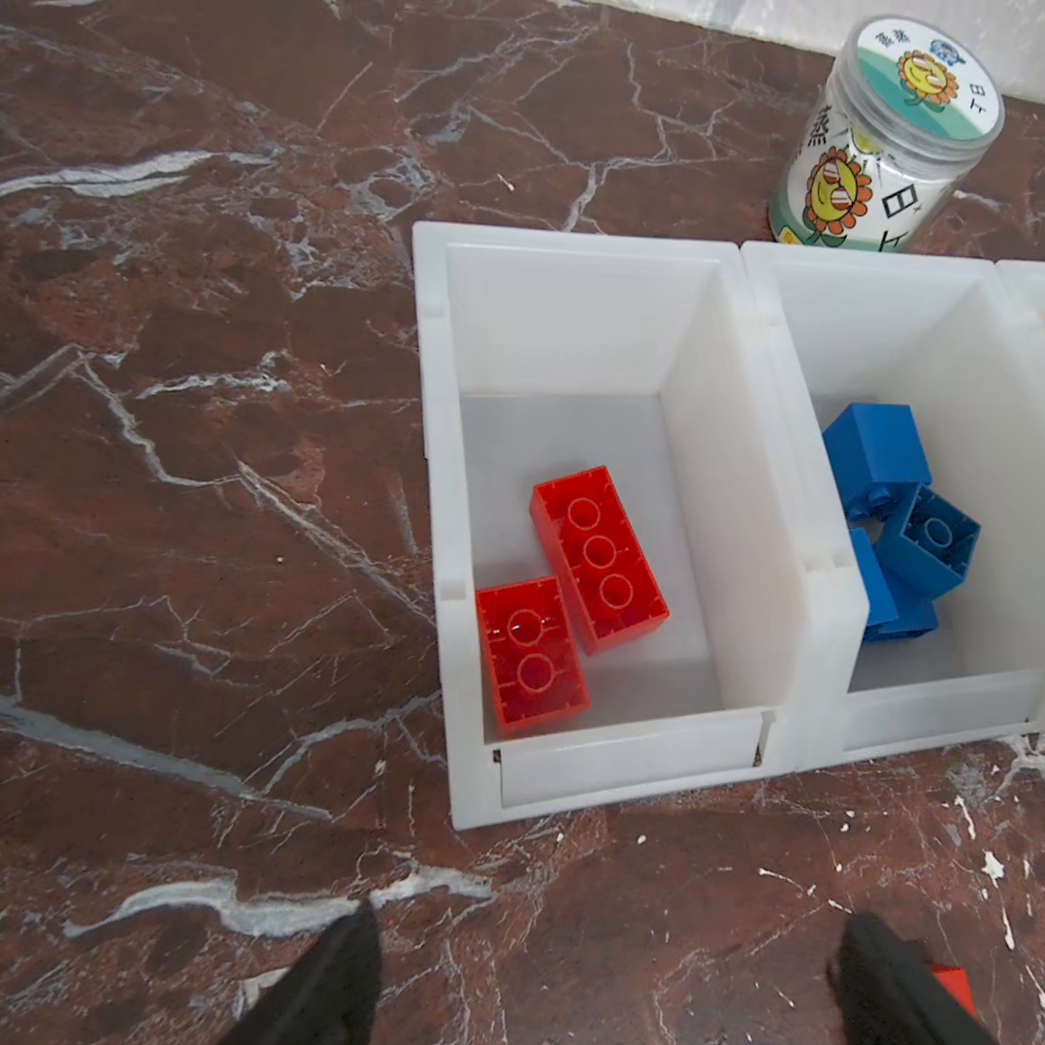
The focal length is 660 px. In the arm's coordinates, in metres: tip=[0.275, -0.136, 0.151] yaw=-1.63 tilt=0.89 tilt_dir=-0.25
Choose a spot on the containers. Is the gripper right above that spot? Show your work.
Containers: at (587, 251)
Where the gripper would land: (502, 914)
Offset right in the picture ≈ 0.010 m
Offset up in the picture ≈ 0.201 m
Picture right, in the arm's axes = (cos(yaw), sin(yaw)) = (cos(-1.63), sin(-1.63)) = (-0.059, -0.998)
Picture up, in the arm's axes = (-sin(yaw), cos(yaw)) = (0.998, -0.059)
Move = offset right × picture right + offset up × picture up = 0.010 × (-0.059, -0.998) + 0.201 × (0.998, -0.059) = (0.200, -0.022) m
New position = tip + move = (0.275, -0.136) + (0.200, -0.022) = (0.475, -0.158) m
Length of the move = √(0.200² + (-0.022)²) = 0.201 m
Lined up (within 0.02 m)? 0.201 ≥ 0.02, so no
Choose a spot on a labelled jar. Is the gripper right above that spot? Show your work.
Labelled jar: at (882, 132)
Where the gripper would land: (502, 914)
Offset right in the picture ≈ 0.147 m
Offset up in the picture ≈ 0.302 m
Picture right, in the arm's axes = (cos(yaw), sin(yaw)) = (cos(-1.63), sin(-1.63)) = (-0.059, -0.998)
Picture up, in the arm's axes = (-sin(yaw), cos(yaw)) = (0.998, -0.059)
Move = offset right × picture right + offset up × picture up = 0.147 × (-0.059, -0.998) + 0.302 × (0.998, -0.059) = (0.293, -0.165) m
New position = tip + move = (0.275, -0.136) + (0.293, -0.165) = (0.568, -0.301) m
Length of the move = √(0.293² + (-0.165)²) = 0.336 m
Lined up (within 0.02 m)? 0.336 ≥ 0.02, so no
